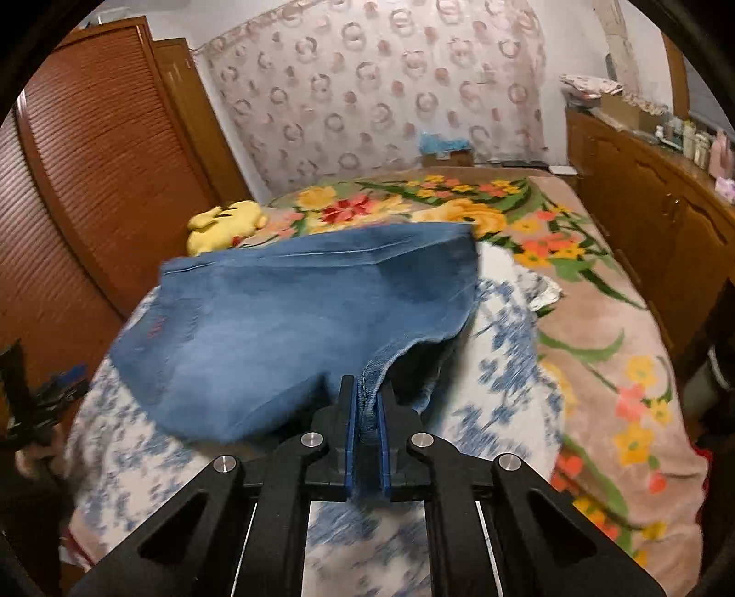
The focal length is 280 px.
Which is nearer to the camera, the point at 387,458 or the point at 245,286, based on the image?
the point at 387,458

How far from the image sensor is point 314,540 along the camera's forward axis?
14.5 centimetres

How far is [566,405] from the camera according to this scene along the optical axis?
36.8 cm

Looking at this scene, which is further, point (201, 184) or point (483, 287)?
point (201, 184)

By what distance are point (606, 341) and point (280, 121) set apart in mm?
2190

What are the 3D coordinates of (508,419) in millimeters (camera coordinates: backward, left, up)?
(-171, -100, -73)

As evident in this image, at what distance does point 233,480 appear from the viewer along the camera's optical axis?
6.1 centimetres

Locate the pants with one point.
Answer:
(294, 322)

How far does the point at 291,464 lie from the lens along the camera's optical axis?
68 millimetres

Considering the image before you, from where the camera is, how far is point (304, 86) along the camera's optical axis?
1434 mm

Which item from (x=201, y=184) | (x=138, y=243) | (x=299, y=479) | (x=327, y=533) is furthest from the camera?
(x=201, y=184)

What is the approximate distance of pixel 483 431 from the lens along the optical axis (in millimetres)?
172

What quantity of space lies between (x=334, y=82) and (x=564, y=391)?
6.569 ft

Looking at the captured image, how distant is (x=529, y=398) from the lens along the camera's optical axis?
0.175 m

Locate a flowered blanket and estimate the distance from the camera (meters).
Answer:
(597, 368), 0.387 meters

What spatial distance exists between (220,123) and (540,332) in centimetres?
235.5

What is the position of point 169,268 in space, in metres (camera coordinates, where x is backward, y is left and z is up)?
(-0.406, 0.341, 0.079)

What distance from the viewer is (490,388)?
192 millimetres

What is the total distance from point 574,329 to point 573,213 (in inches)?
21.52
